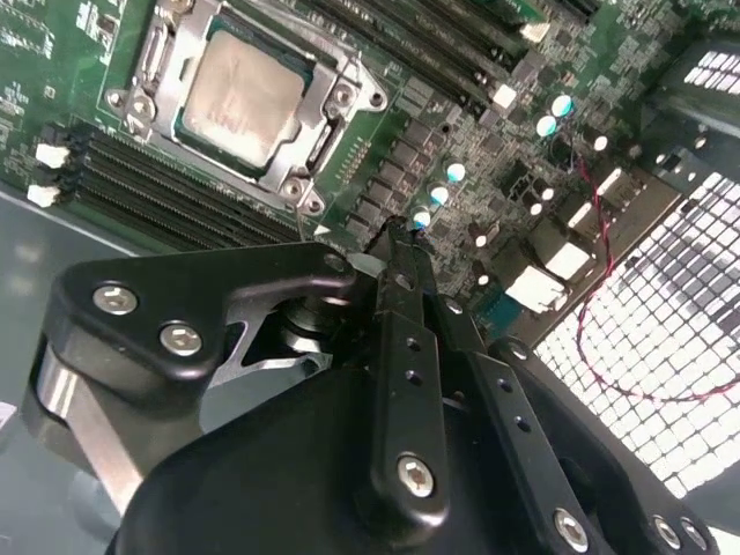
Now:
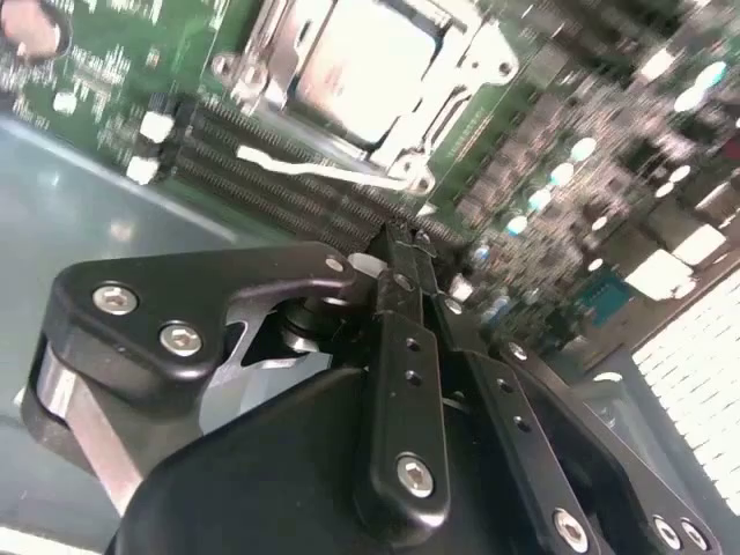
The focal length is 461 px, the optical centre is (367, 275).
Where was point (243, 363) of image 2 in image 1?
on the gripper
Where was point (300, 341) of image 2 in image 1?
moved
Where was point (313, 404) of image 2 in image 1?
on the gripper
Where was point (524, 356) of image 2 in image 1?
on the gripper
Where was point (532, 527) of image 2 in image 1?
on the gripper
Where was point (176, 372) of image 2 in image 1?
on the gripper
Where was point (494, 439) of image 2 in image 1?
on the gripper
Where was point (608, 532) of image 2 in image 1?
on the gripper
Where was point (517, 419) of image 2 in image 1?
on the gripper
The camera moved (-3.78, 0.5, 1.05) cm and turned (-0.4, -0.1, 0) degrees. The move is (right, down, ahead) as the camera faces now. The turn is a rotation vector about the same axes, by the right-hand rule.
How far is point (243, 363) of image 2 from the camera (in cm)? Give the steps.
Match in image 1: it moves with the camera, so can't triangulate
Depth ≈ 9.8 cm
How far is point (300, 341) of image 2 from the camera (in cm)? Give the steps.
Match in image 1: it moved, so can't triangulate
Depth ≈ 10.8 cm
